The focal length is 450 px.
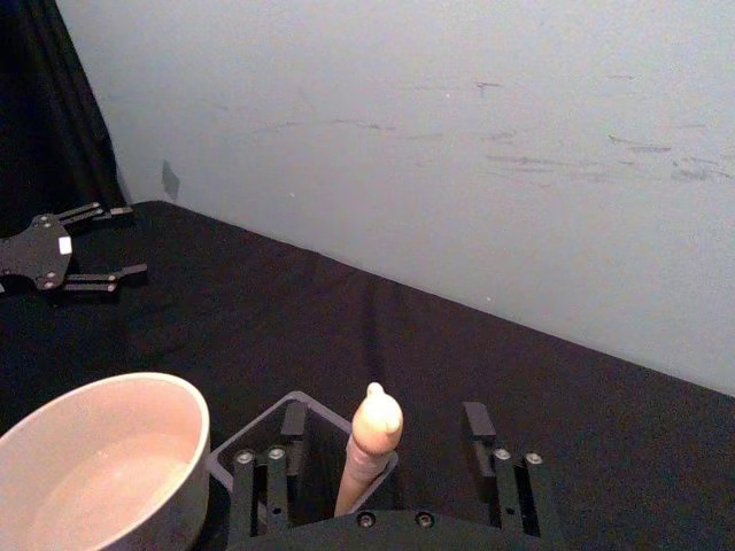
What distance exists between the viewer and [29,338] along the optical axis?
491mm

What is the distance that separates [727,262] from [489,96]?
21.5cm

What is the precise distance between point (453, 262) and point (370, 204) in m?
0.117

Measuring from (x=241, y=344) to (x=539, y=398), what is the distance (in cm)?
28.0

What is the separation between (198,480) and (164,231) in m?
0.559

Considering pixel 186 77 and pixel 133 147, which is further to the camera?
pixel 133 147

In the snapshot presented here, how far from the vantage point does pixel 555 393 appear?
364 millimetres

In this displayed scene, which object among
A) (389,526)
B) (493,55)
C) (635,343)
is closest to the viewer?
(389,526)

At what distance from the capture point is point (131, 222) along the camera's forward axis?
0.428 metres

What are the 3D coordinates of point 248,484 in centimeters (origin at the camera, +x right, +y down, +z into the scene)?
(-3.2, 5.7, 12.3)

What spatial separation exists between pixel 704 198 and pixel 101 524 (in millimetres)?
453

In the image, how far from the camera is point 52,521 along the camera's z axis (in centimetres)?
27.9

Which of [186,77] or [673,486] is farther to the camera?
[186,77]

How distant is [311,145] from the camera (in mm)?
540

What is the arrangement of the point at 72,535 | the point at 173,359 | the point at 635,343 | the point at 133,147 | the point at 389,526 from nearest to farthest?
the point at 389,526, the point at 72,535, the point at 635,343, the point at 173,359, the point at 133,147

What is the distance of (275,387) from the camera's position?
395 millimetres

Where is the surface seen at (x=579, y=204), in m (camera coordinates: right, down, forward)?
(0.174, -0.058, 0.367)

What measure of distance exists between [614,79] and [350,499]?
31.9cm

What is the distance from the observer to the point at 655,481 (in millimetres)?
293

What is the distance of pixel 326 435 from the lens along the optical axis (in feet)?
0.656

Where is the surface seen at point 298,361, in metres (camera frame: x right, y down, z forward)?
(-0.063, 0.080, 0.424)

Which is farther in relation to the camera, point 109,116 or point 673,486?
point 109,116

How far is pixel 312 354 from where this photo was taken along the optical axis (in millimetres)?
431
